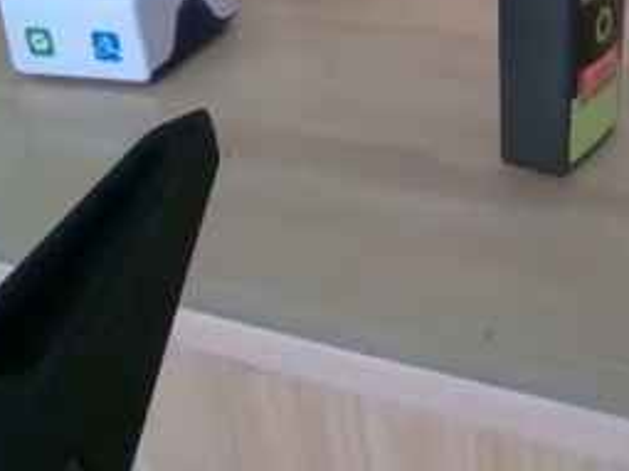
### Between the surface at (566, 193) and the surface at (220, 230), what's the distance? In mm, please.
153

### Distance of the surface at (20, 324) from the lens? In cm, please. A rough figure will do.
9

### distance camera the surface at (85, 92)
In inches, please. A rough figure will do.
20

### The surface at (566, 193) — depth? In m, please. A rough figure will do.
0.35

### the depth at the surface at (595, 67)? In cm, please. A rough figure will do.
34

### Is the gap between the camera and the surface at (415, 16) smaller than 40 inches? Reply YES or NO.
YES.

